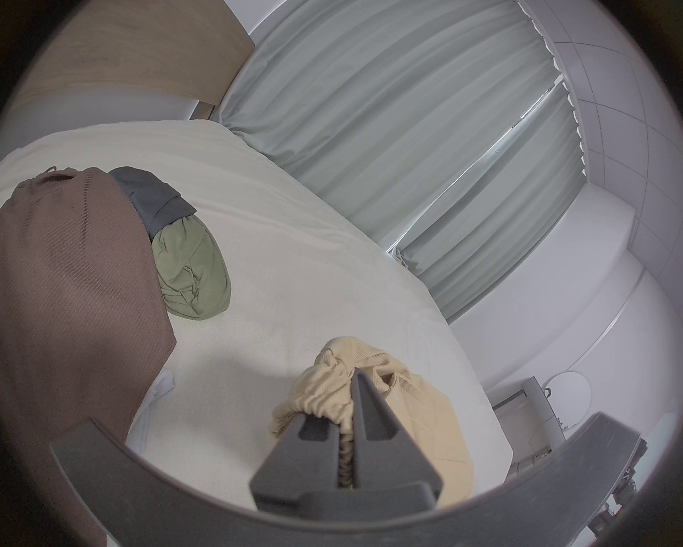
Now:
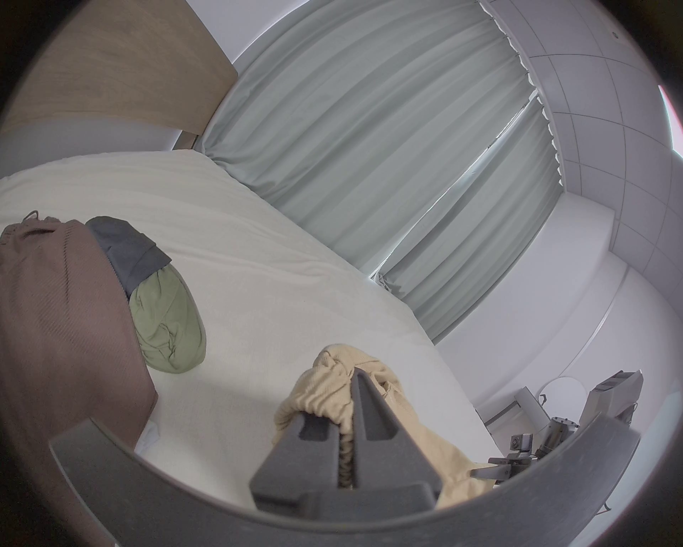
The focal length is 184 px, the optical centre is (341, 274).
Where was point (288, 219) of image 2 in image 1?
[307, 189]
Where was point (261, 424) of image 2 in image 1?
[285, 377]
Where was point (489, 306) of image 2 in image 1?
[504, 291]
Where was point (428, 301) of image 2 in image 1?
[444, 280]
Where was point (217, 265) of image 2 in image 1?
[241, 222]
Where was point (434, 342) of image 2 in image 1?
[448, 322]
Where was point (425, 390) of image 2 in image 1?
[441, 364]
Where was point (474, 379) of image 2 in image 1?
[483, 363]
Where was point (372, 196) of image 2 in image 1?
[393, 168]
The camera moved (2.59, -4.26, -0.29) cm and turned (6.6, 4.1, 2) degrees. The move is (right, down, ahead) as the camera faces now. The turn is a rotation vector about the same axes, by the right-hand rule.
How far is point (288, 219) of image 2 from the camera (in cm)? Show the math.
In image 1: (307, 189)
Lens distortion: small
Corrected for the turn = (307, 189) rotated by (-6.6, -4.1, -2) degrees = (292, 214)
Parallax in y = 214 - 219 = -5 px, too small to triangulate
Depth by eye ≈ 103.5 cm
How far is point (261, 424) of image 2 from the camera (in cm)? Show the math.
In image 1: (285, 377)
Lens distortion: too large to triangulate
Depth by eye ≈ 18.7 cm
